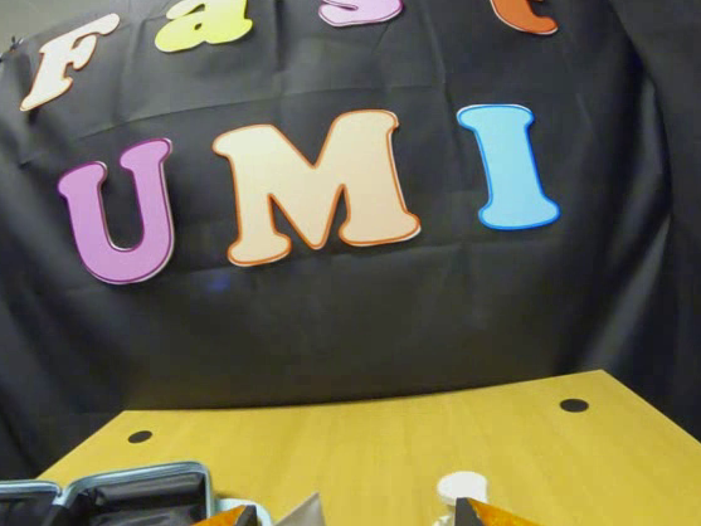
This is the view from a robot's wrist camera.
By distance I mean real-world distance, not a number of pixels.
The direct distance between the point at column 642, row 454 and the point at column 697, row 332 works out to 44.4 centimeters.
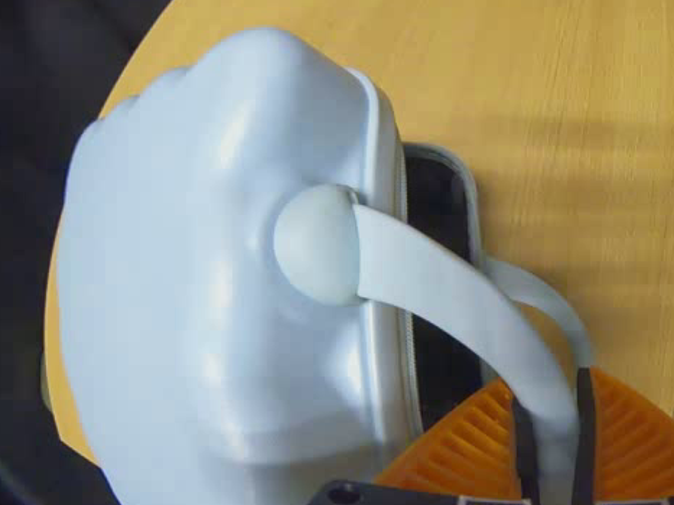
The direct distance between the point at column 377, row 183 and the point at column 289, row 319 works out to 4.8 centimeters.
